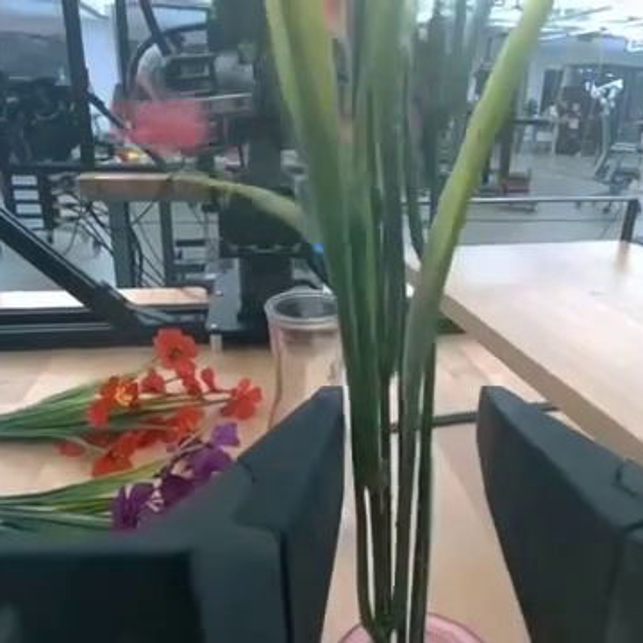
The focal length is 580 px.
The distance from the fingertips to the vase at pixel x=300, y=309 is 222 mm.
